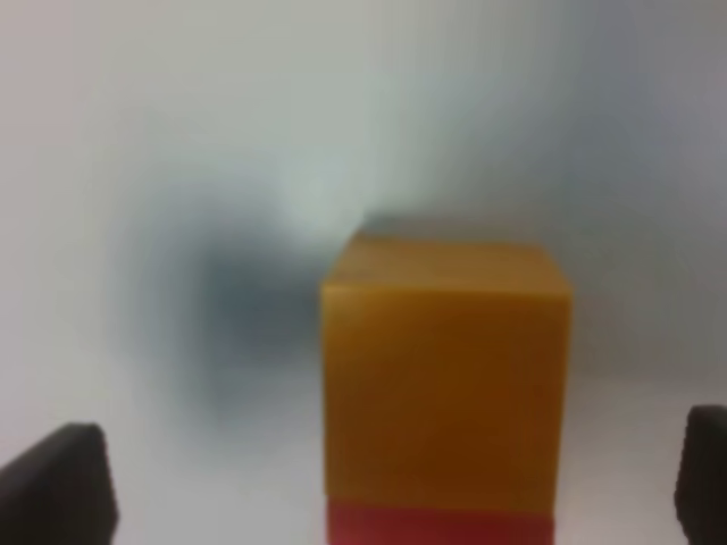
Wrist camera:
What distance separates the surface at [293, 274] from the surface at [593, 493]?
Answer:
about 0.086 meters
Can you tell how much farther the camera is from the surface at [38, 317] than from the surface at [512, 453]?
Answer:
about 0.049 meters
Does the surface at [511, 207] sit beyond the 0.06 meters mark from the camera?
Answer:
yes
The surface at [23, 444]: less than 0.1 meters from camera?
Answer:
no
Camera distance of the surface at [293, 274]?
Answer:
about 0.157 meters
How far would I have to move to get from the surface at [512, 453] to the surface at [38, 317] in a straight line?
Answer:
about 0.115 meters
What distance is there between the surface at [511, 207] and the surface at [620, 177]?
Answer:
about 0.023 meters
